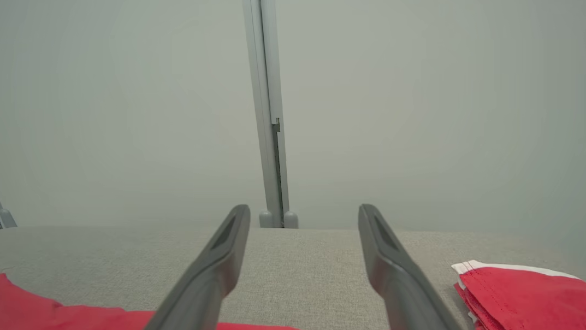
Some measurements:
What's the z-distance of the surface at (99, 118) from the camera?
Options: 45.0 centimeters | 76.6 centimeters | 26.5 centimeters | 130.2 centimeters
76.6 centimeters
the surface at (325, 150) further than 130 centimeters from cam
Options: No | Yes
No
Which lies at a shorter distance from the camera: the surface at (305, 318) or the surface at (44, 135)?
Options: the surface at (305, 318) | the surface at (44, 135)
the surface at (305, 318)
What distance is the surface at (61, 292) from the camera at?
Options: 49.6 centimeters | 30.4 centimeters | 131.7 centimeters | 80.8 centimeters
30.4 centimeters
